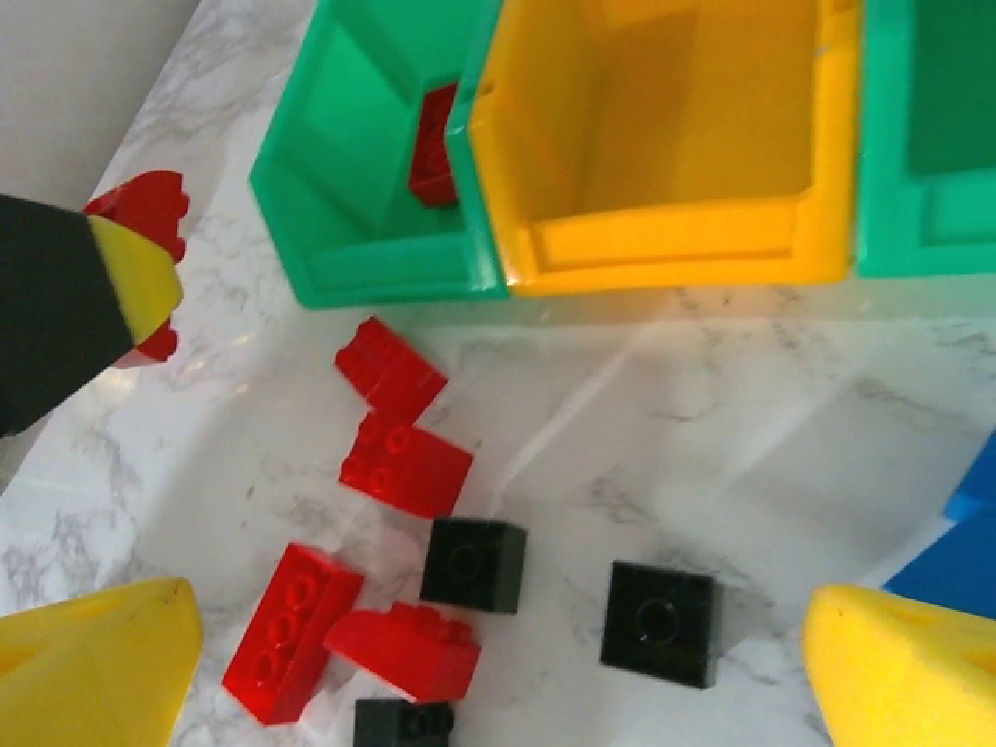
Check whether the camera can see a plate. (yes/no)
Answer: no
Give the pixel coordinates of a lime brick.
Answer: This image doesn't seem to have a lime brick in it.
